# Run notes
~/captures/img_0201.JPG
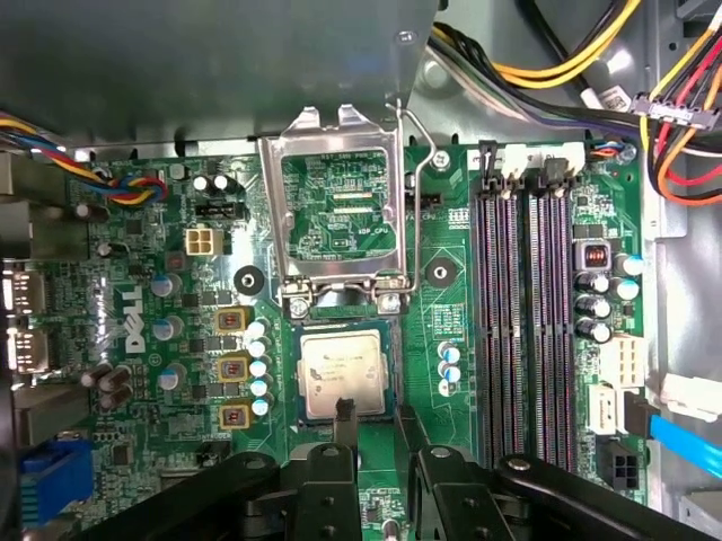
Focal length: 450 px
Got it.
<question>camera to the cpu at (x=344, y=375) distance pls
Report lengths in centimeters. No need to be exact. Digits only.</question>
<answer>17</answer>
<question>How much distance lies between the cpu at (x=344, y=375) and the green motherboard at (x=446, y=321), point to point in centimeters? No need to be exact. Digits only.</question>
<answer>4</answer>
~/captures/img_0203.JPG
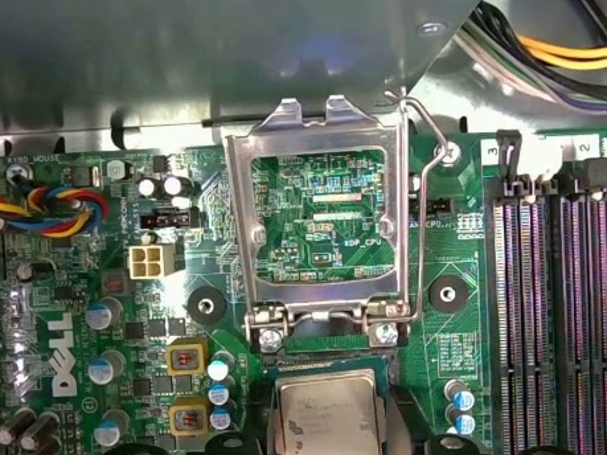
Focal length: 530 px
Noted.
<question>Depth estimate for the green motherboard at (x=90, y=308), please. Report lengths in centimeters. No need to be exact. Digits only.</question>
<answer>16</answer>
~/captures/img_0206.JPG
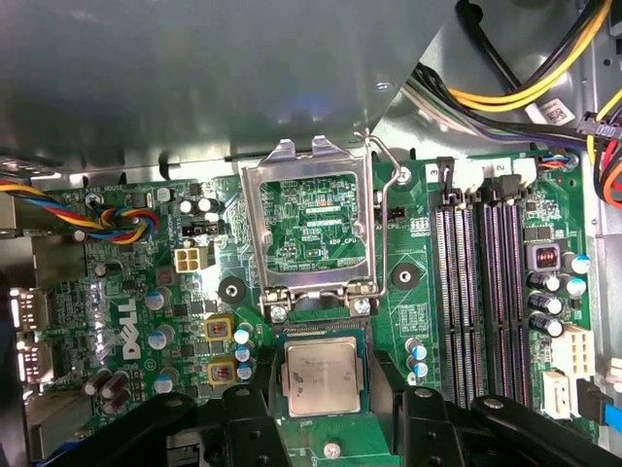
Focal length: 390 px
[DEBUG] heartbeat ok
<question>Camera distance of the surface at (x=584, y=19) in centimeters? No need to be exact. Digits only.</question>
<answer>11</answer>
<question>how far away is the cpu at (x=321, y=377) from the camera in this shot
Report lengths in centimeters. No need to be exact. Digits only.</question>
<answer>16</answer>
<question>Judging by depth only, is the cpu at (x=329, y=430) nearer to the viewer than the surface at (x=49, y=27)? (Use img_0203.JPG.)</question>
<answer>no</answer>
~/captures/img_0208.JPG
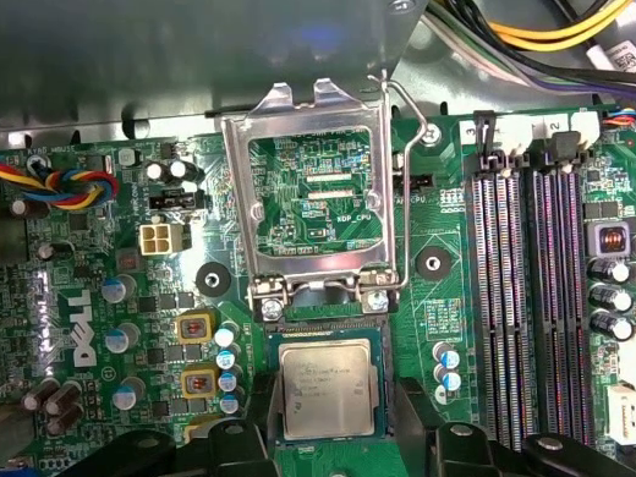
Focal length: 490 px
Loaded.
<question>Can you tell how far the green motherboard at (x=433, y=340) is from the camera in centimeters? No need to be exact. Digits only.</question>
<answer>17</answer>
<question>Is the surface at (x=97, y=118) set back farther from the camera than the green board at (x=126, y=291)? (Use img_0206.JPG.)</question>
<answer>no</answer>
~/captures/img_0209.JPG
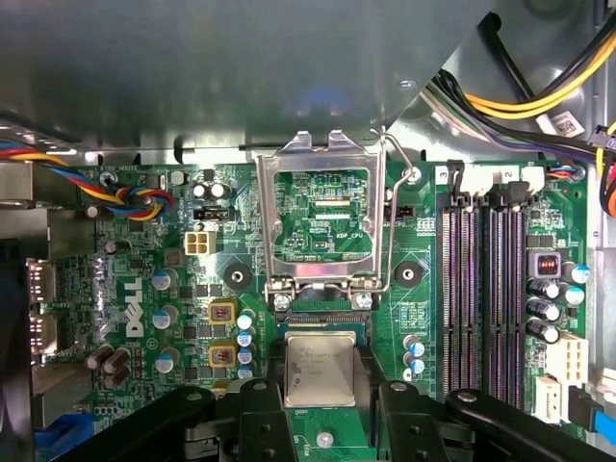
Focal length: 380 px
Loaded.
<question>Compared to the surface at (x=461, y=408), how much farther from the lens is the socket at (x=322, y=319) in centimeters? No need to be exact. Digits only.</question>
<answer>6</answer>
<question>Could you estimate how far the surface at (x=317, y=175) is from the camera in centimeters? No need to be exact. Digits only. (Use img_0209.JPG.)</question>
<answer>17</answer>
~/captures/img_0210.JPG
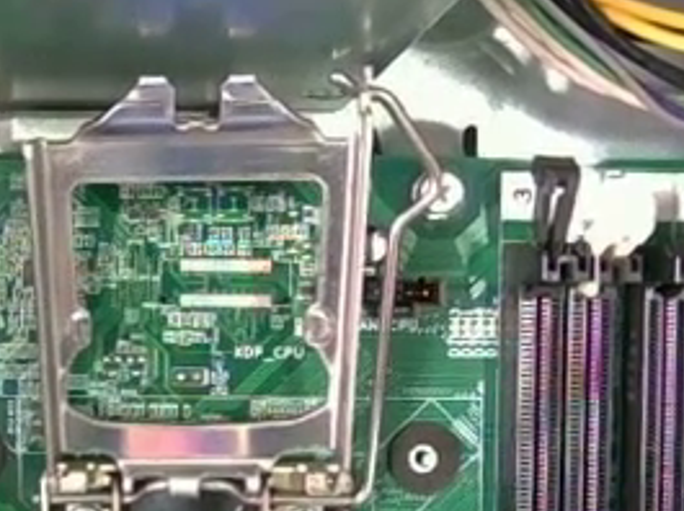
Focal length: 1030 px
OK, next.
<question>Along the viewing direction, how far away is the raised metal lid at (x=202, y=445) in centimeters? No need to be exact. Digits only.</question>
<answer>16</answer>
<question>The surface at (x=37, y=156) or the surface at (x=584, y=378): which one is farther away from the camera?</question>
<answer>surface at (x=584, y=378)</answer>
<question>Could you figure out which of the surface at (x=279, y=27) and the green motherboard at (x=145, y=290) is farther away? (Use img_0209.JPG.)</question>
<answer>green motherboard at (x=145, y=290)</answer>
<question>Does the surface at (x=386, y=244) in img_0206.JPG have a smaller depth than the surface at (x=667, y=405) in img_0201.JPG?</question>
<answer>yes</answer>
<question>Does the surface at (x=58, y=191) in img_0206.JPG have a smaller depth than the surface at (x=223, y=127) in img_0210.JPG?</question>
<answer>no</answer>
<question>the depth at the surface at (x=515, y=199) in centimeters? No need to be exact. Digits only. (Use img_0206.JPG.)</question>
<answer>16</answer>
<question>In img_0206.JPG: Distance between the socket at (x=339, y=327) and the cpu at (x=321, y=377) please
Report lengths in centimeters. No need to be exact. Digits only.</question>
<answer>2</answer>
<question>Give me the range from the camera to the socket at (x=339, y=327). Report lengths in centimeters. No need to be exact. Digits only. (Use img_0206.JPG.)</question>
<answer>16</answer>
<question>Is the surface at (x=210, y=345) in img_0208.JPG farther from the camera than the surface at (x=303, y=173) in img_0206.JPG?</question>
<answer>yes</answer>
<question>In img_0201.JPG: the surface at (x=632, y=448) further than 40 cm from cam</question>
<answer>no</answer>
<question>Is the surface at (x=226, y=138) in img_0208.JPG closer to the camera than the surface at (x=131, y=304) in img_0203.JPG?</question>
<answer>yes</answer>
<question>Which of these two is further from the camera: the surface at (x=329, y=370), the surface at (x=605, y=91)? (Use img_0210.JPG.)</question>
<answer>surface at (x=605, y=91)</answer>
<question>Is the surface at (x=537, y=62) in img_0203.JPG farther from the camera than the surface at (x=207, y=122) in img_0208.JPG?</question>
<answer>no</answer>
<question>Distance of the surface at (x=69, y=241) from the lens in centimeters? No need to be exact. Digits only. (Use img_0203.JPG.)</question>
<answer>16</answer>
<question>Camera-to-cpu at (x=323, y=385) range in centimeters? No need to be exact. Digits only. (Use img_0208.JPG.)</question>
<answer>16</answer>
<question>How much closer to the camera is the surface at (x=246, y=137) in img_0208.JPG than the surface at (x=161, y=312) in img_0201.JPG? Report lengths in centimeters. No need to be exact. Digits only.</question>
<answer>4</answer>
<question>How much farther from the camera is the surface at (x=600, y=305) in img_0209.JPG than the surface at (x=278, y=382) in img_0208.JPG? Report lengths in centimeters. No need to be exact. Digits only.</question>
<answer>3</answer>
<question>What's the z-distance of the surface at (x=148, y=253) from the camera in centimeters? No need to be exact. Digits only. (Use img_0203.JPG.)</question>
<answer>15</answer>
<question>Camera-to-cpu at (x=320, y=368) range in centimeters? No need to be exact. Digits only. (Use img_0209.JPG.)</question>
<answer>16</answer>
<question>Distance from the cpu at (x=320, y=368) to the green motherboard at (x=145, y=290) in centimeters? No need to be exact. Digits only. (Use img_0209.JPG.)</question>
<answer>8</answer>
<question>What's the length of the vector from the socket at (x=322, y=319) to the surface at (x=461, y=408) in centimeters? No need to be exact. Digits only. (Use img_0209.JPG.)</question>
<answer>7</answer>
